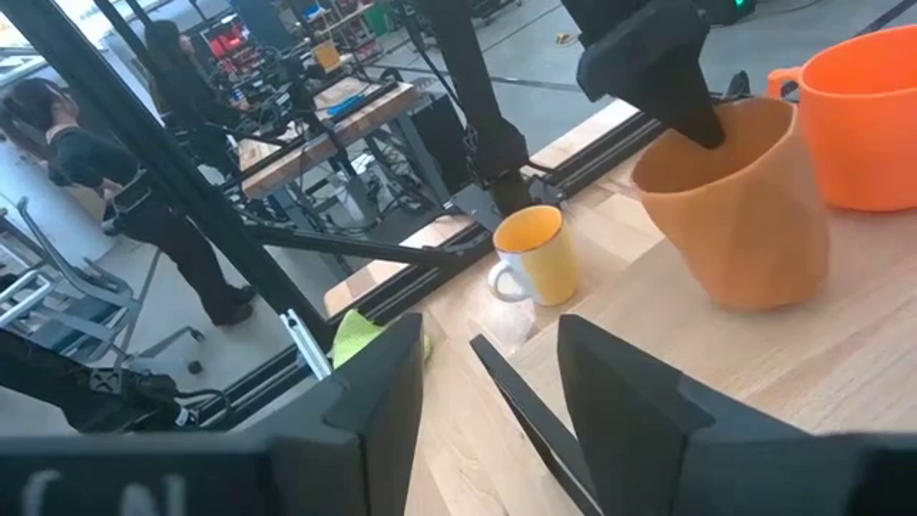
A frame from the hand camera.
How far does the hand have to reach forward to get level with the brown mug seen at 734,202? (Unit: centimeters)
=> 12.6 cm
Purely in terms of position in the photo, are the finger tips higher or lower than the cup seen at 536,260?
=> lower
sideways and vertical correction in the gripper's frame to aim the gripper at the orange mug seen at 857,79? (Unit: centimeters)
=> 26.1 cm to the right, 5.9 cm up
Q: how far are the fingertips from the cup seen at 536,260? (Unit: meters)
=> 0.419 m
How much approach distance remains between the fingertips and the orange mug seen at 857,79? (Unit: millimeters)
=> 241 mm
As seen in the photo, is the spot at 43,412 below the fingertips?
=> yes
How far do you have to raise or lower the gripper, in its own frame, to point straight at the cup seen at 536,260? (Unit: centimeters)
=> 12.9 cm down
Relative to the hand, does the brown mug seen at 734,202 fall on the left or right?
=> right
